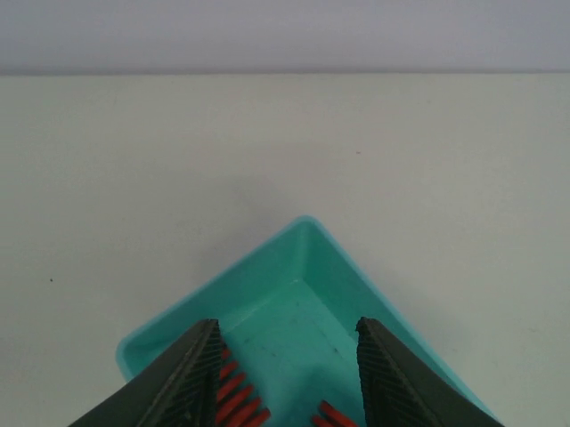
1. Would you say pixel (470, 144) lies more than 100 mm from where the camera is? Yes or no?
Yes
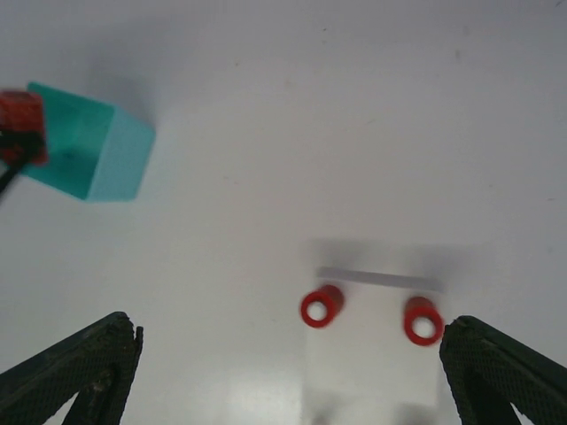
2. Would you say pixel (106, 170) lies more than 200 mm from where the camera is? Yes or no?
Yes
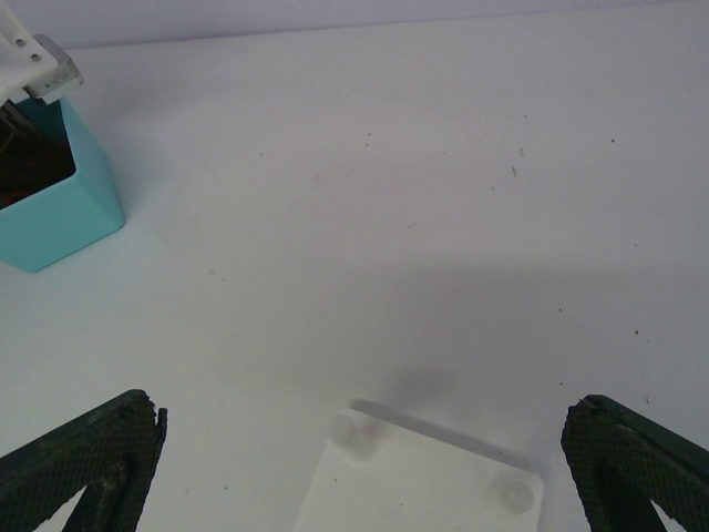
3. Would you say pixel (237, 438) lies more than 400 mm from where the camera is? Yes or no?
No
